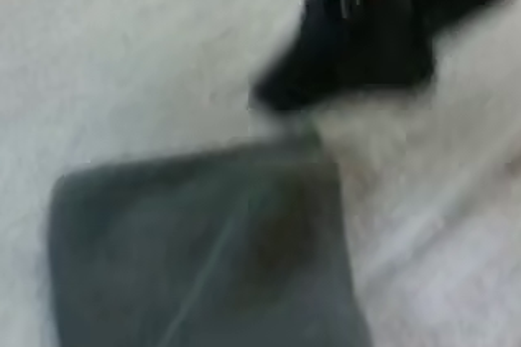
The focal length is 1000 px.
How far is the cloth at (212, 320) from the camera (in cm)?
43.1
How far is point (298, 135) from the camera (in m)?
0.508
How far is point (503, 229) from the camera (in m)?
0.480
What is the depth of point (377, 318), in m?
0.444
